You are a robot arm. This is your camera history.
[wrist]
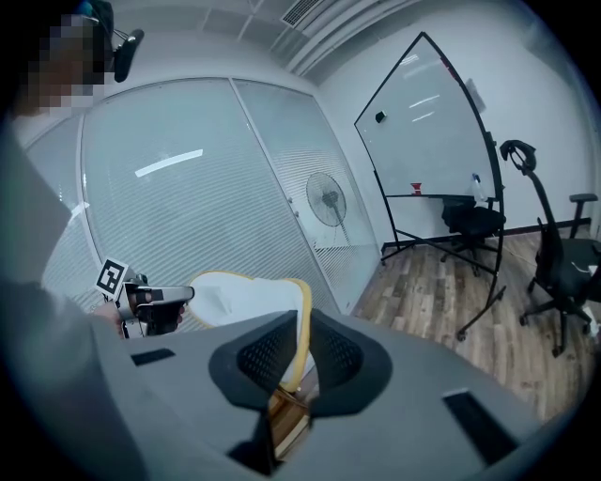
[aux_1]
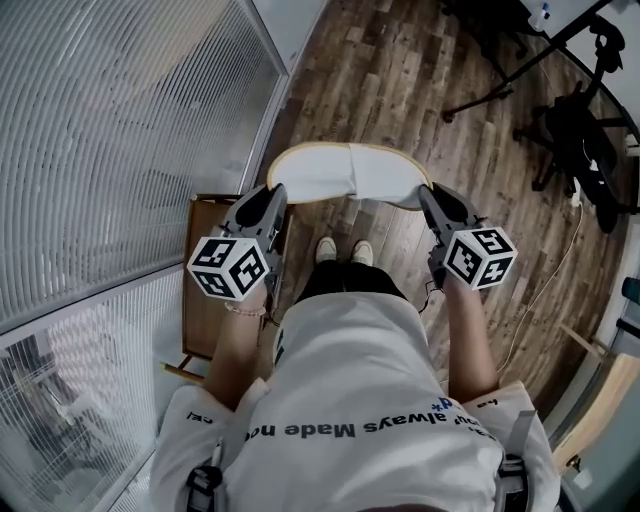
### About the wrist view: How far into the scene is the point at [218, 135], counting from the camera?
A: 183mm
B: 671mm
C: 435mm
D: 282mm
B

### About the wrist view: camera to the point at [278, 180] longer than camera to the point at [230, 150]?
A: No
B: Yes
B

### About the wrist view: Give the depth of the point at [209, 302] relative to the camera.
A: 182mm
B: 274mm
A

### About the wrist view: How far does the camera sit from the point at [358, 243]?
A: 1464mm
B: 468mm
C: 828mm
A

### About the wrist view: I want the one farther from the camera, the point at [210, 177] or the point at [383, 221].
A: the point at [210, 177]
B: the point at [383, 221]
B

